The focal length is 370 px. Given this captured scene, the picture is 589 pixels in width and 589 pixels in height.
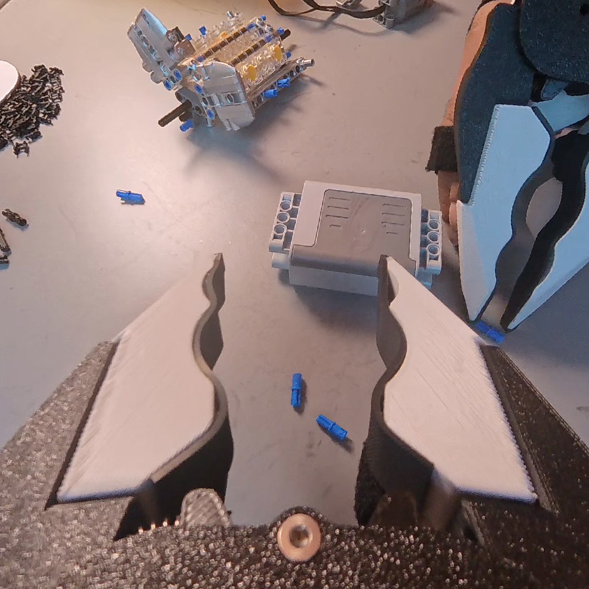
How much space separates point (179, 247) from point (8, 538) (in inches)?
7.36

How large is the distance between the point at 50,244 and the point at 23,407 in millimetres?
98

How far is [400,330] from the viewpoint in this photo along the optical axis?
9.7 centimetres

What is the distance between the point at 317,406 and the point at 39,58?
1.176 ft

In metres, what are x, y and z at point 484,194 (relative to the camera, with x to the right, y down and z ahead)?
(0.085, -0.044, 0.164)

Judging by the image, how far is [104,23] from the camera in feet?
1.11

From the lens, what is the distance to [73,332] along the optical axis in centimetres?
20.7

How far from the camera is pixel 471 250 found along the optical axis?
0.18 meters

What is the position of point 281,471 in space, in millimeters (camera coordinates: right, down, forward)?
(-5, 82, 172)

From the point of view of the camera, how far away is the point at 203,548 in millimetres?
51

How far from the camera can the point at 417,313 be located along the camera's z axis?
0.338ft

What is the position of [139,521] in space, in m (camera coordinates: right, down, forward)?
(-0.024, 0.036, 0.060)

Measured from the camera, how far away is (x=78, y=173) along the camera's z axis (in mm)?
259

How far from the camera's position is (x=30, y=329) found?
0.21 metres

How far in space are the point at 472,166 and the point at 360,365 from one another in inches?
4.21

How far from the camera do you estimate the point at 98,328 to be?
0.680 feet
